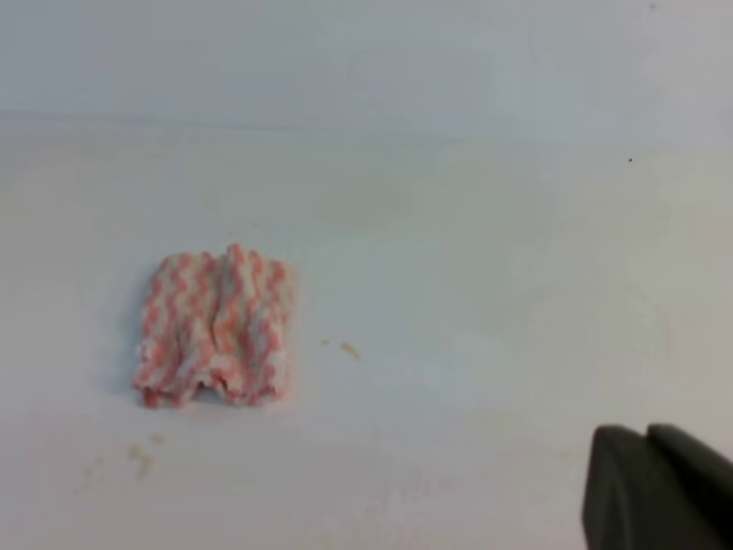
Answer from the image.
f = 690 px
small tan crumb pixel: (347,348)
the rag z-depth (millimetres): 352
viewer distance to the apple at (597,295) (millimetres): not in the image
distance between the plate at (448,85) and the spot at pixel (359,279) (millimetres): no plate in this image
the spot at pixel (562,206) camera depth (millimetres): 506
